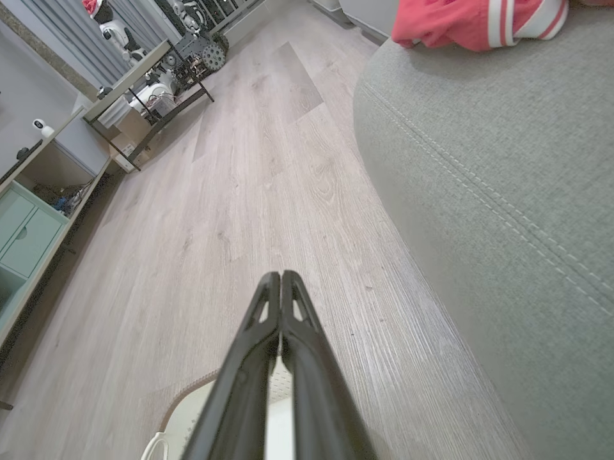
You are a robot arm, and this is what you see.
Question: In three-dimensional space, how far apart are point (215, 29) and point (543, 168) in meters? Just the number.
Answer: 3.94

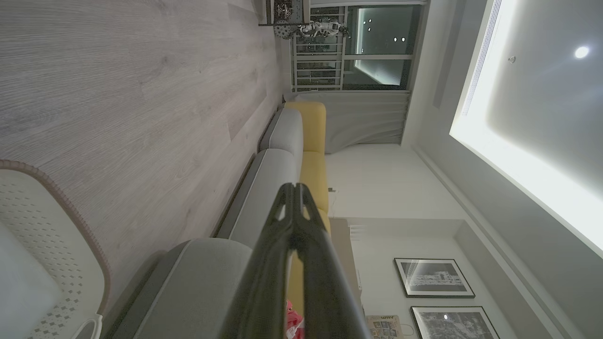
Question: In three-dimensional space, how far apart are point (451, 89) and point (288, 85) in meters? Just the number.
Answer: 2.50

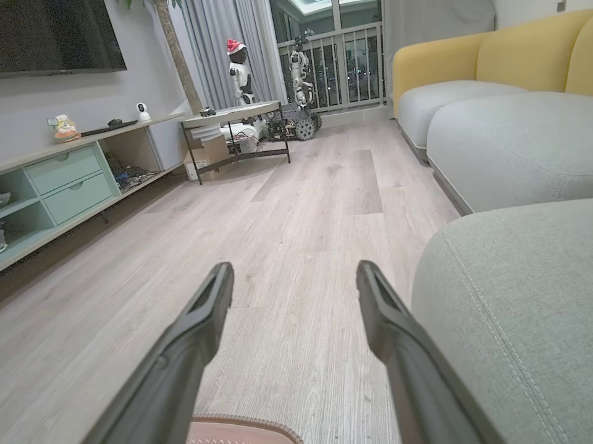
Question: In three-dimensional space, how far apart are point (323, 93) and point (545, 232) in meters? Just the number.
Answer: 3.93

